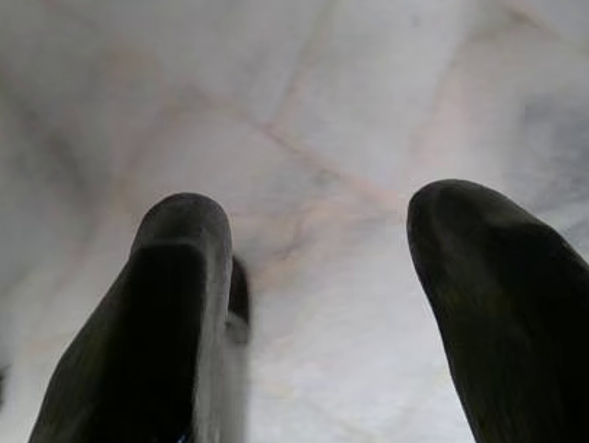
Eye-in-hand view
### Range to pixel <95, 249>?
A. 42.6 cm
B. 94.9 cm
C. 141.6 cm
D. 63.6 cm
D

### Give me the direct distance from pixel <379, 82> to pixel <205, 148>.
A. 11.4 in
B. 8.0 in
B

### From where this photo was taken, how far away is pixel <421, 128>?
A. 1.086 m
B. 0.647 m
B

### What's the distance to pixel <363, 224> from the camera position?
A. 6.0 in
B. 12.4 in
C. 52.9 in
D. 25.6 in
D

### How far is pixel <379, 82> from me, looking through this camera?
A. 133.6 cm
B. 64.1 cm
B

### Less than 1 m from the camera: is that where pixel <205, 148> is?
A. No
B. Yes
B

